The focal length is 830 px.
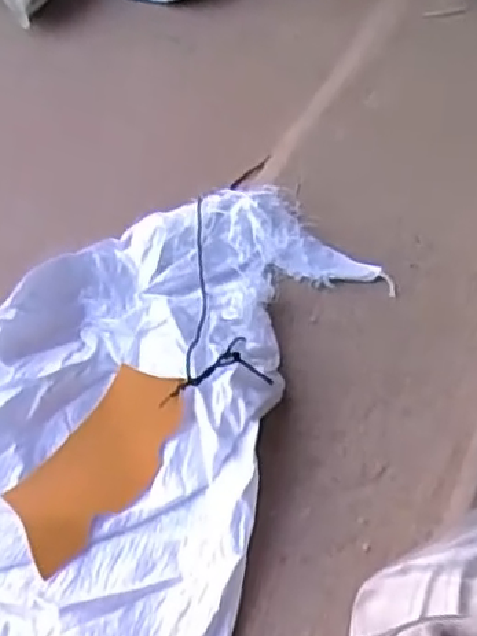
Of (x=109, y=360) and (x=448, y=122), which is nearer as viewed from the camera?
(x=109, y=360)

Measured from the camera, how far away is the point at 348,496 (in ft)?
2.906

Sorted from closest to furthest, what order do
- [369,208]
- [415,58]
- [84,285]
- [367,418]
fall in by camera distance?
[367,418], [84,285], [369,208], [415,58]

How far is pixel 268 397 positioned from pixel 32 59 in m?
0.878

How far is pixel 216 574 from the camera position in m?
0.795

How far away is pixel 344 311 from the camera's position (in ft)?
3.419

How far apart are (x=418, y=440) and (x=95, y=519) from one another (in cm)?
36.1

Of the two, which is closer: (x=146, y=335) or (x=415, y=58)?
(x=146, y=335)

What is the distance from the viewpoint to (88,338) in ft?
3.272

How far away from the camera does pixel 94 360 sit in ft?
3.156

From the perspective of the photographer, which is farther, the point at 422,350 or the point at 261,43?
the point at 261,43

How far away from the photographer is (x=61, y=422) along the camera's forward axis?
93.5 centimetres

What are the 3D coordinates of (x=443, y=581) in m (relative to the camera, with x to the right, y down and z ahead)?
(0.169, 0.218, 0.701)

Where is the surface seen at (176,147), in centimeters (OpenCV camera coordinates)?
(-9.8, -26.9, 131.6)

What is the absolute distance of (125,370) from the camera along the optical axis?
3.065 feet

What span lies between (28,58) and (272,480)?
3.117 feet

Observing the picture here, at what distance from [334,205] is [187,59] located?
1.528ft

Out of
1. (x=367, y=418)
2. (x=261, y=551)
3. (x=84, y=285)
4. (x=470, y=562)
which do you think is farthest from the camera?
(x=84, y=285)

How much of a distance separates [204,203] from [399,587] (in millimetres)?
607

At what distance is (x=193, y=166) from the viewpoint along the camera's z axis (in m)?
1.295

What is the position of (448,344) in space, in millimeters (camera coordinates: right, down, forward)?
(250, 31, 1015)

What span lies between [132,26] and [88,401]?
0.861 metres

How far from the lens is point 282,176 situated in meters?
1.226
